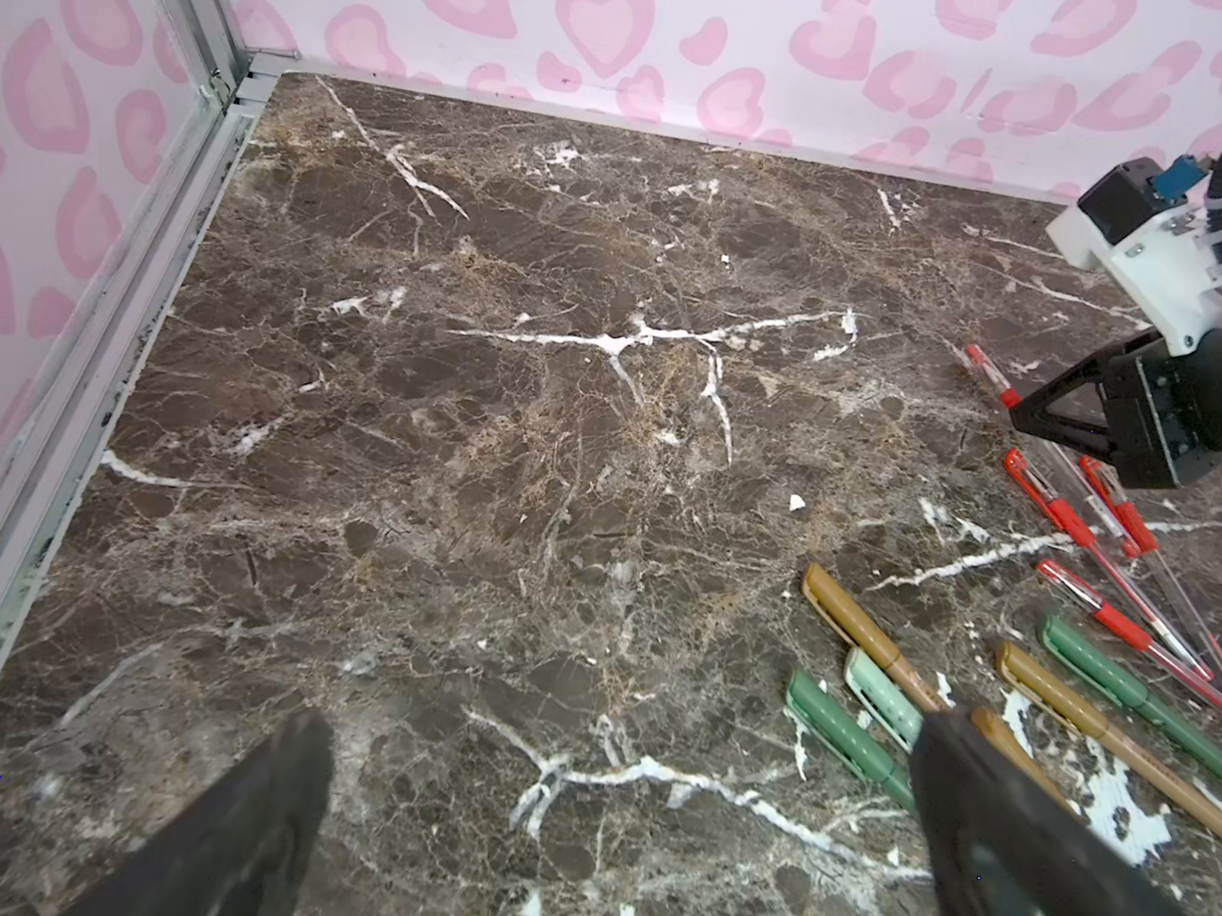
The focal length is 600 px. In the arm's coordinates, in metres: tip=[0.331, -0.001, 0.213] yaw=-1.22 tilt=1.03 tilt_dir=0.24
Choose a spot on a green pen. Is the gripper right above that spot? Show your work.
Green pen: pixel (1056, 634)
Where the gripper would land: (540, 775)
Gap right in the picture ≈ 0.276 m
Gap up in the picture ≈ 0.062 m
Picture right, in the arm's axes = (cos(yaw), sin(yaw)) = (cos(-1.22), sin(-1.22)) = (0.344, -0.939)
Picture up, in the arm's axes = (-sin(yaw), cos(yaw)) = (0.939, 0.344)
Move = gap right * picture right + gap up * picture up = 0.276 * (0.344, -0.939) + 0.062 * (0.939, 0.344) = (0.153, -0.238) m
Target = tip + move = (0.331, -0.001) + (0.153, -0.238) = (0.484, -0.239) m
Distance to move = sqrt(0.153^2 + (-0.238)^2) = 0.283 m
Lined up (within 0.02 m)? 0.283 >= 0.02, so no
